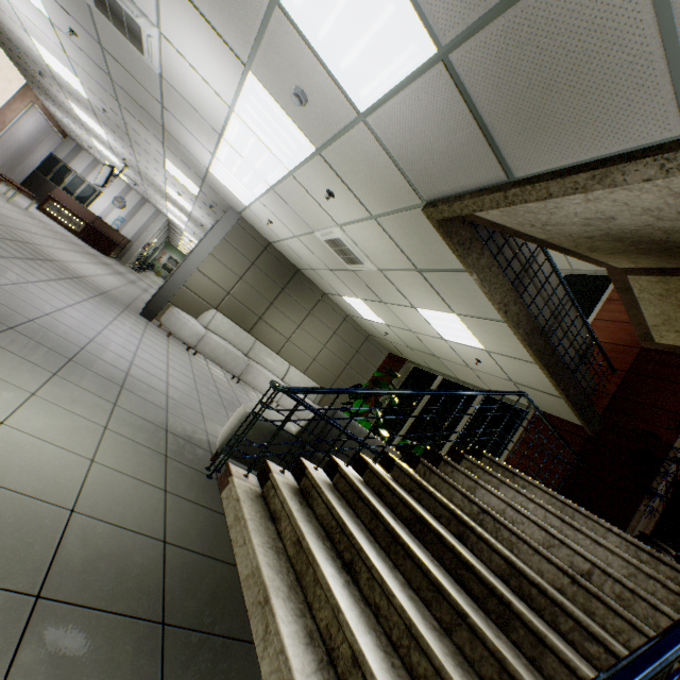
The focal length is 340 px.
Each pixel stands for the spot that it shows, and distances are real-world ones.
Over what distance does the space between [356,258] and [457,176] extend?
9.67 ft

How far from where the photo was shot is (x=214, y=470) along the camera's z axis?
2.95m

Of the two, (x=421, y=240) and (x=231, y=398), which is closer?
(x=421, y=240)

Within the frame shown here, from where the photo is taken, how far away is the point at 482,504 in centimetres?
302

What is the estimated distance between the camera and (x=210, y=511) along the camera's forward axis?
2.49 m

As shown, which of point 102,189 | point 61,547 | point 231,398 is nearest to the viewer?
point 61,547

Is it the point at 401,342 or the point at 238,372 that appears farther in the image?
the point at 401,342

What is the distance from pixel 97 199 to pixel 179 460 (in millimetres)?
18839

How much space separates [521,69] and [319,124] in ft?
6.81

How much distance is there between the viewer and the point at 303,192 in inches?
197

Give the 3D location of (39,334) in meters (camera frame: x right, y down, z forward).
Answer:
(-2.87, -0.06, 3.25)

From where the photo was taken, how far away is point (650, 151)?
1.82 m

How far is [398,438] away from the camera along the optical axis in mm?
8727

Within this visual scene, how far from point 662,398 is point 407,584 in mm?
5611

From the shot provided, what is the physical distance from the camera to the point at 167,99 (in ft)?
17.2

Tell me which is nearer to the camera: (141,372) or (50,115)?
(141,372)

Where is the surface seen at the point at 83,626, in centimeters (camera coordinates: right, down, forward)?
(-94, 105, 125)

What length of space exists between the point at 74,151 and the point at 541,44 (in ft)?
67.8

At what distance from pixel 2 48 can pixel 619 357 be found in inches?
657

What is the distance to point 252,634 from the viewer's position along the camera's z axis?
1.74m

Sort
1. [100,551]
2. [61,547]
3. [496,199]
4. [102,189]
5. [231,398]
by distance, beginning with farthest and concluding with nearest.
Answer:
1. [102,189]
2. [231,398]
3. [496,199]
4. [100,551]
5. [61,547]

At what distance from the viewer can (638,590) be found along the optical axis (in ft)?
7.50

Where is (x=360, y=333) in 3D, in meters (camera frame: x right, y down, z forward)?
(0.63, -0.21, 10.40)
